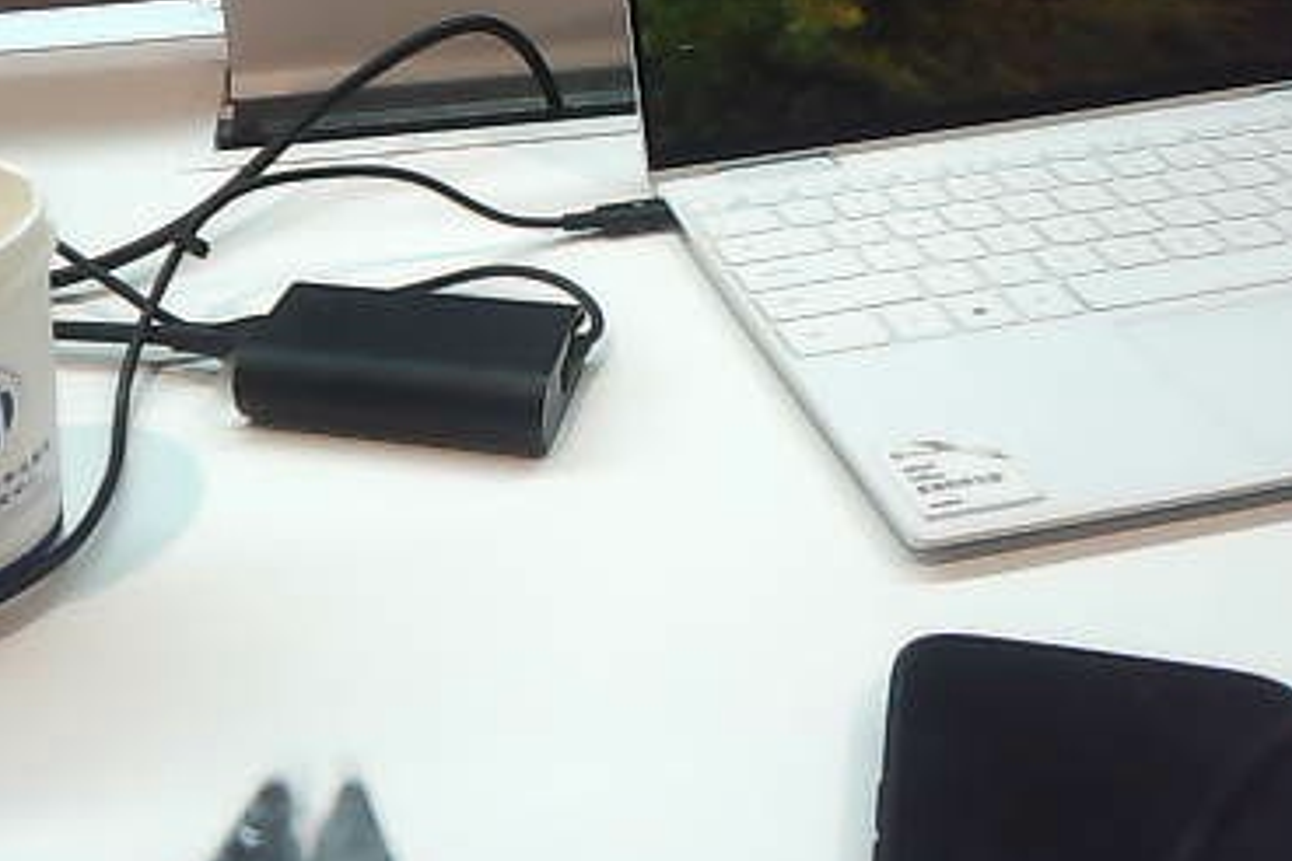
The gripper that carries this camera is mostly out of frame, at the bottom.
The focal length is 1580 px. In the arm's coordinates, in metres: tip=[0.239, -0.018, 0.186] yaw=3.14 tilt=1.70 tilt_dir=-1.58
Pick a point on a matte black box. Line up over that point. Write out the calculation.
Matte black box: at (411, 365)
Going straight down, the gripper lands: below the picture
Offset right in the picture ≈ -0.013 m
Offset up in the picture ≈ 0.305 m
Picture right, in the arm's axes = (cos(yaw), sin(yaw)) = (cos(3.14), sin(3.14)) = (-1.000, 0.002)
Picture up, in the arm's axes = (-sin(yaw), cos(yaw)) = (-0.002, -1.000)
Move = offset right × picture right + offset up × picture up = -0.013 × (-1.000, 0.002) + 0.305 × (-0.002, -1.000) = (0.012, -0.305) m
Goal = tip + move = (0.239, -0.018) + (0.012, -0.305) = (0.251, -0.323) m
Length of the move = √(0.012² + (-0.305)²) = 0.305 m
Already lined up (within 0.02 m)? 0.305 ≥ 0.02, so no
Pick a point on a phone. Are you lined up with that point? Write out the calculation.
Phone: at (1073, 838)
Going straight down, the gripper lands: below the picture
Offset right in the picture ≈ 0.109 m
Offset up in the picture ≈ 0.147 m
Picture right, in the arm's axes = (cos(yaw), sin(yaw)) = (cos(3.14), sin(3.14)) = (-1.000, 0.002)
Picture up, in the arm's axes = (-sin(yaw), cos(yaw)) = (-0.002, -1.000)
Move = offset right × picture right + offset up × picture up = 0.109 × (-1.000, 0.002) + 0.147 × (-0.002, -1.000) = (-0.109, -0.147) m
Goal = tip + move = (0.239, -0.018) + (-0.109, -0.147) = (0.130, -0.165) m
Length of the move = √((-0.109)² + (-0.147)²) = 0.183 m
Lined up (within 0.02 m)? 0.183 ≥ 0.02, so no
